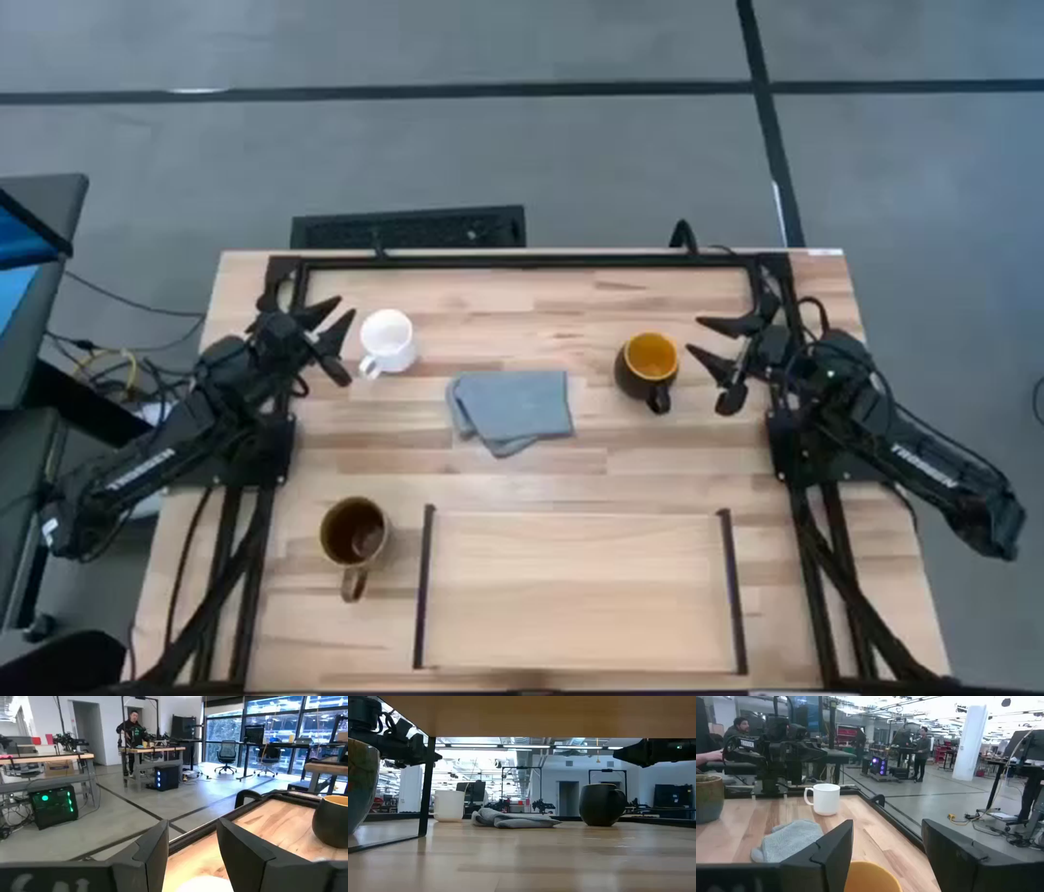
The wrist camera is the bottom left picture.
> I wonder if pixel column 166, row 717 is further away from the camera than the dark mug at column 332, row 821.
yes
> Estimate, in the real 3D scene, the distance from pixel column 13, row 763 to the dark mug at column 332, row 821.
2.541 m
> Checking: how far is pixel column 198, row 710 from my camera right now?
4.929 m
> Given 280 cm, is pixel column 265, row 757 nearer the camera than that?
no
